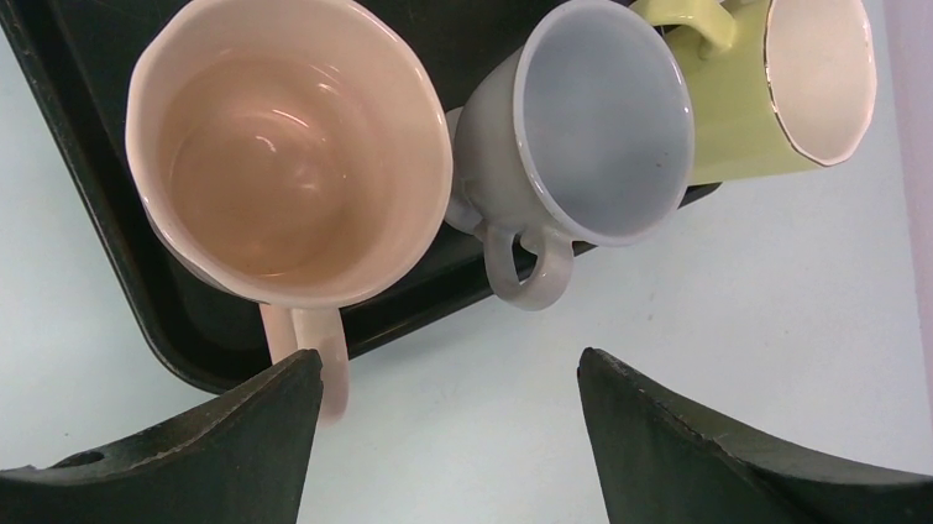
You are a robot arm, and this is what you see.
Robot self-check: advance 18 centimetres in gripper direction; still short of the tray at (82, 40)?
no
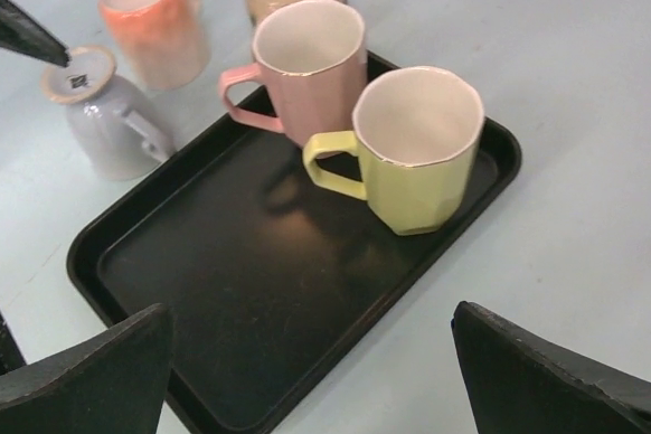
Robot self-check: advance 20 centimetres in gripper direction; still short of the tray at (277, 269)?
no
